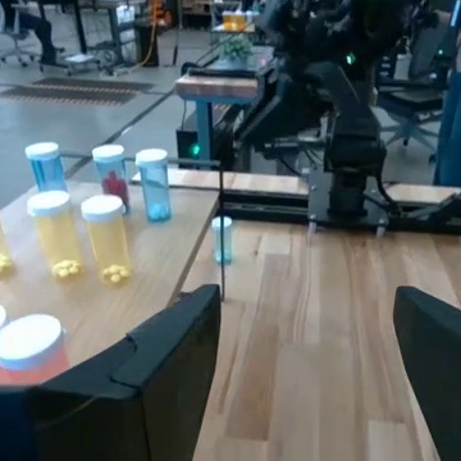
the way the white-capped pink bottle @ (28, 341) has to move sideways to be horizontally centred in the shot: right.
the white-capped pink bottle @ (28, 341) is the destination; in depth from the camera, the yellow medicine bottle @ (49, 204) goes closer
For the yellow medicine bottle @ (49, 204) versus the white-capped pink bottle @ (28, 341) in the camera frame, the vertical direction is up.
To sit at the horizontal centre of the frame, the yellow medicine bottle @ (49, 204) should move right.
